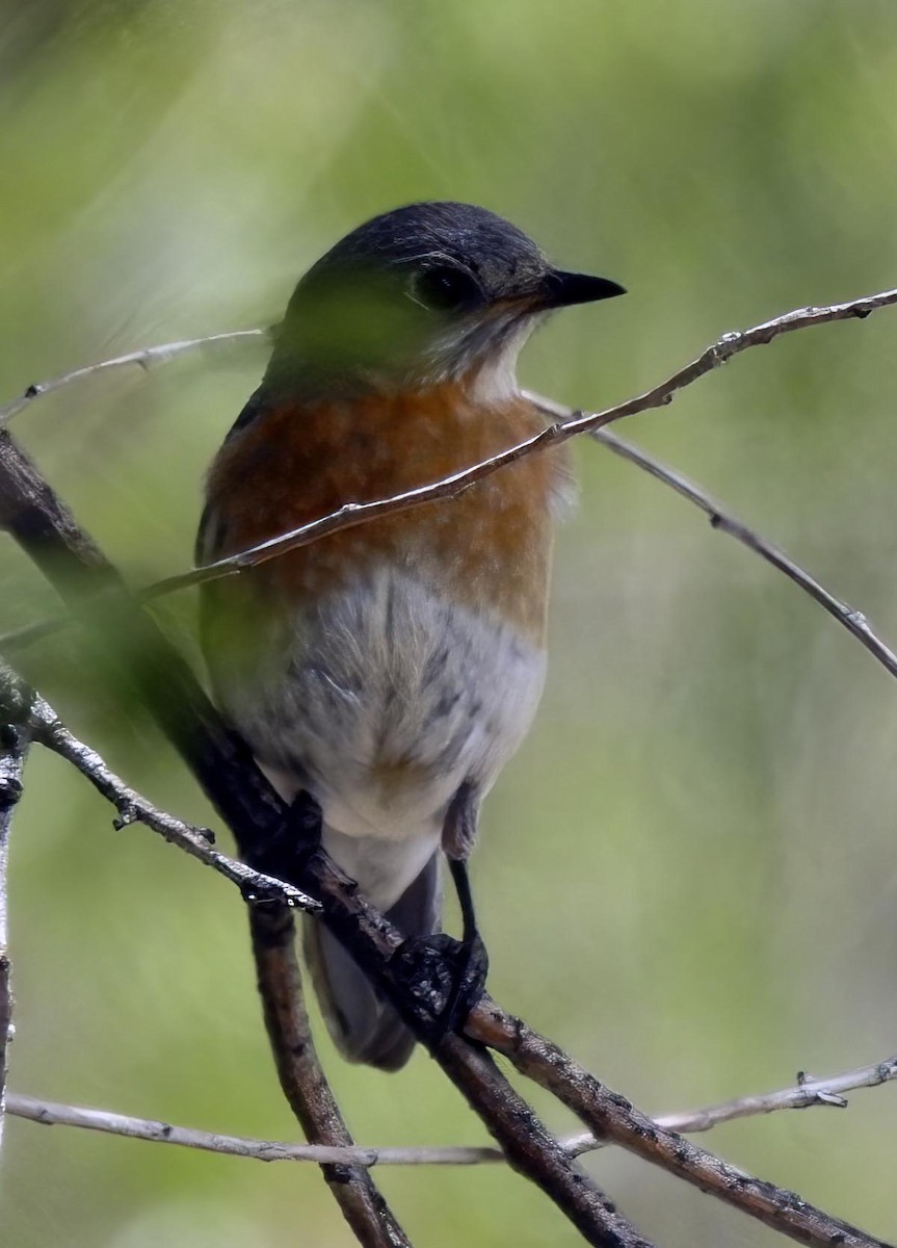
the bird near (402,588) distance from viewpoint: 36.3 centimeters
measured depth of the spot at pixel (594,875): 43.4 centimeters
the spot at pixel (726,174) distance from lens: 27.6 centimeters
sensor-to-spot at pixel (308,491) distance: 36.1 centimeters
